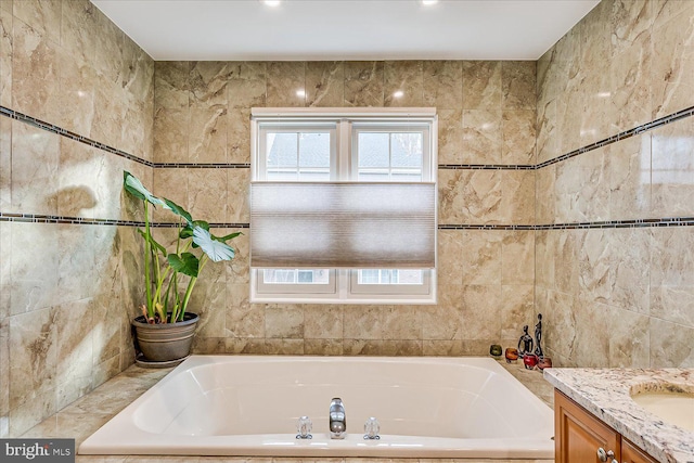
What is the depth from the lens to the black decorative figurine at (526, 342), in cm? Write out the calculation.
Edge pixels: (523, 326), (531, 353)
Physical size parallel to the image plane ≈ 17.7 cm
Size in pixels = √((531 − 523)² + (353 − 326)²) = 28 px
Focal length ≈ 410 px
Distance = focal length × physical size / size in pixels = 410 × 17.7 / 28 = 259.2 cm
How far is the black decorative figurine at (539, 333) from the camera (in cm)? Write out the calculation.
Edge pixels: (538, 313), (539, 358)
Physical size parallel to the image plane ≈ 27.6 cm
Size in pixels = √((539 − 538)² + (358 − 313)²) = 45 px
Distance = focal length × physical size / size in pixels = 410 × 27.6 / 45 = 251.5 cm
